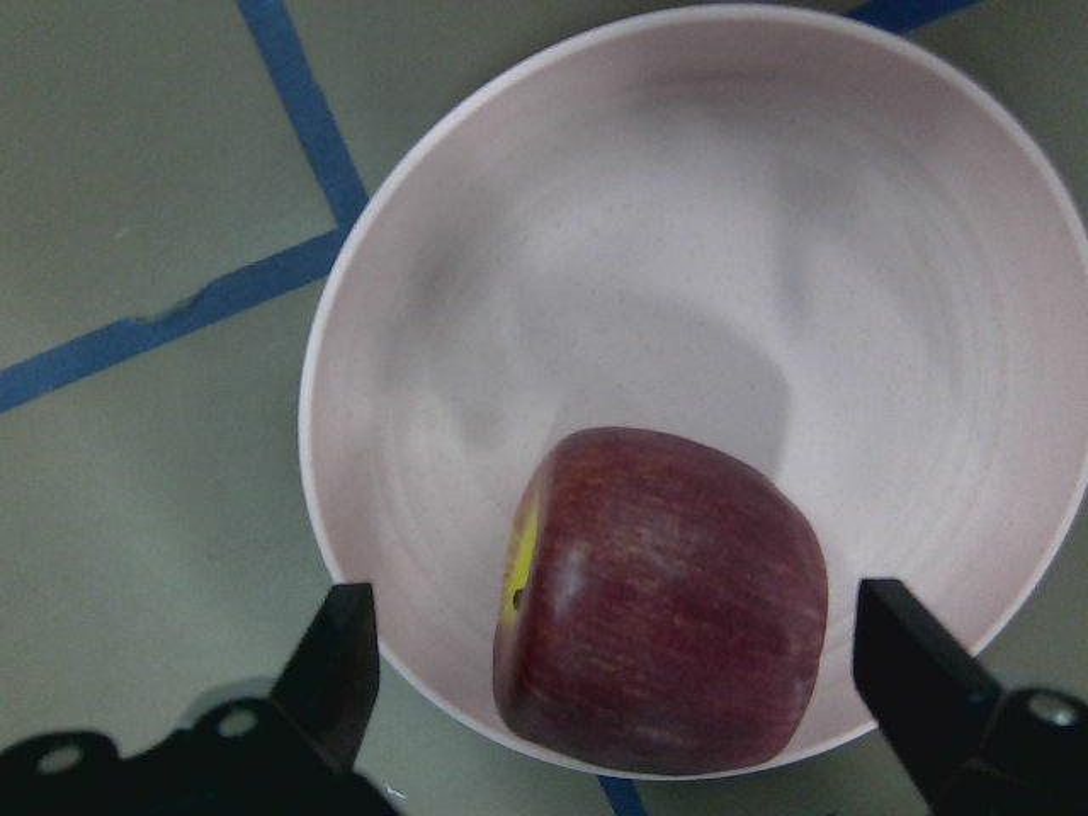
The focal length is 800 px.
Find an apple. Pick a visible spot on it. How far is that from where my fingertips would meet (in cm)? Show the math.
Where the fingertips would meet: at (615, 598), depth ≈ 15.9 cm
Apple: at (663, 616), depth ≈ 15.0 cm
Ahead = object depth − fingertip depth = 15.0 − 15.9 = -0.9 cm
Right of the fingertips ≈ 0.8 cm
Down from the fingertips ≈ 0.1 cm
Straight-line distance = √(ahead² + right² + down²) = √((-0.9)² + 0.8² + 0.1²) = 1.2 cm
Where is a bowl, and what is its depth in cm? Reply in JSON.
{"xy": [750, 230], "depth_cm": 20.2}
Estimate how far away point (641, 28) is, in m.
0.17
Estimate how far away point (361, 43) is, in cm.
18.6
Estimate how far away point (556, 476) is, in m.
0.18
